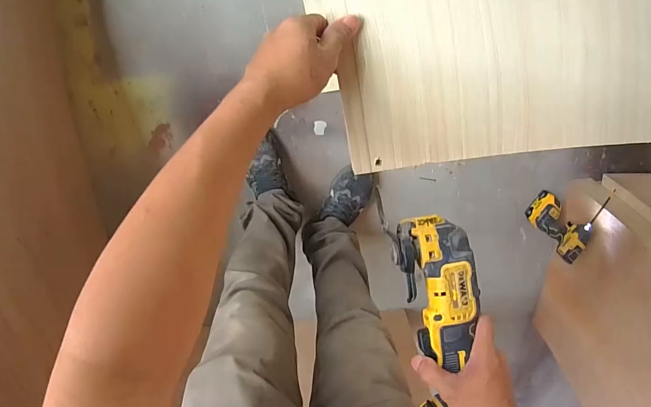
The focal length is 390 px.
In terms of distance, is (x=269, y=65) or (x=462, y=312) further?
(x=462, y=312)

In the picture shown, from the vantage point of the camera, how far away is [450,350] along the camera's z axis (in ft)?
1.324

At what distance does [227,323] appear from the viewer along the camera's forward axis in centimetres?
58.0

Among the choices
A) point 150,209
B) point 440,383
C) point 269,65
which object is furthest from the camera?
point 440,383

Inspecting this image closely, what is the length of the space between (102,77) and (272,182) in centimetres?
54.5

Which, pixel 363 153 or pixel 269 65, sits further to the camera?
pixel 363 153

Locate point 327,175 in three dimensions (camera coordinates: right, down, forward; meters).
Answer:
(0.006, -0.074, 1.031)

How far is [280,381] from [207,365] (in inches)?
4.22

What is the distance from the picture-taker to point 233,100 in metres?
0.288

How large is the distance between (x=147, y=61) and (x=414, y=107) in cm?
76.5

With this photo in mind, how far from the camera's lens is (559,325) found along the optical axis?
112.9 cm

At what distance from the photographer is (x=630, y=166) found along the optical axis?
3.695ft

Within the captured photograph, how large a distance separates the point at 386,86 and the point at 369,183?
649 mm

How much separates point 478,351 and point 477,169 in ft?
2.536

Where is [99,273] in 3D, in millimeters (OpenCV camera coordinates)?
(-132, 37, 198)

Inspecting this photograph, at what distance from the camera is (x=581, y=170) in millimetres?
1067

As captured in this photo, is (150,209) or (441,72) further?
(441,72)

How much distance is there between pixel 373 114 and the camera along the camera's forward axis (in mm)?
408

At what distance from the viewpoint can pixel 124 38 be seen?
2.756 feet

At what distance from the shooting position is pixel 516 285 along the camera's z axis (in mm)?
1240

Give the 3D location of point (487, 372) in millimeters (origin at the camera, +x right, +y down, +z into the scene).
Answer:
(177, 176, 366)

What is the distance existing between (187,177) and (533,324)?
1521 mm

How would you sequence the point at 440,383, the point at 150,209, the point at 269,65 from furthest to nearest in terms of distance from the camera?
1. the point at 440,383
2. the point at 269,65
3. the point at 150,209
